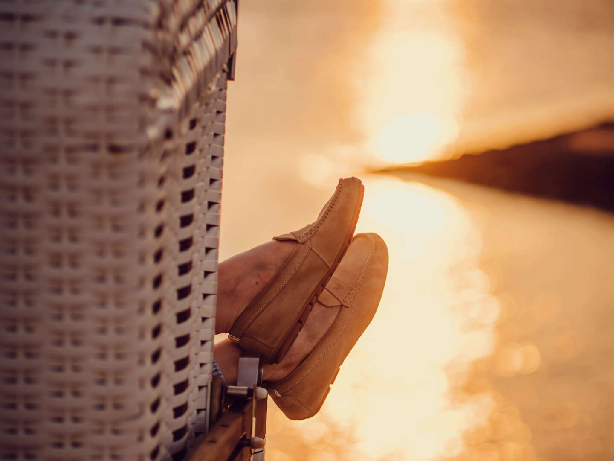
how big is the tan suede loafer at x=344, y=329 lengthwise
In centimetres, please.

26.0 cm

